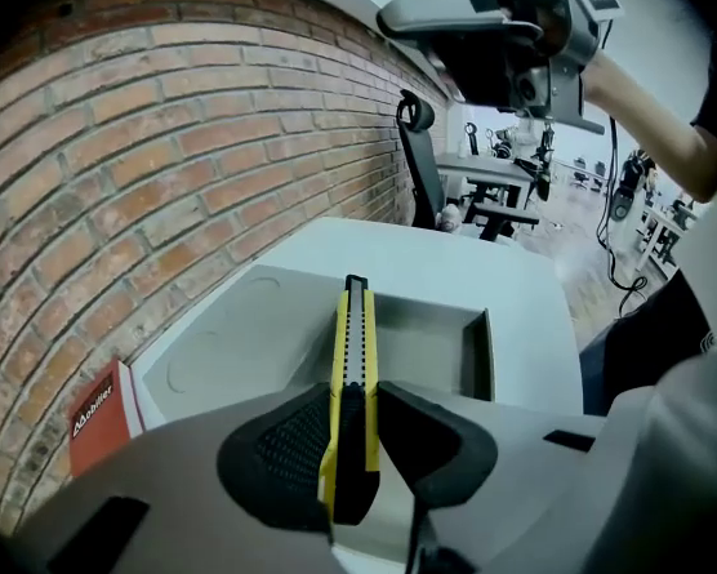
**Question:** Give me the depth of the yellow utility knife. In cm, please.
**Answer:** From the viewpoint of this photo, the yellow utility knife is 12.0cm away.

**Question:** Tell me whether pixel column 507, row 240 is closer to the camera than pixel column 445, row 253. (Y/N)
**Answer:** N

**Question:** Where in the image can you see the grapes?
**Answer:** I can't tell, because I don't see any grapes.

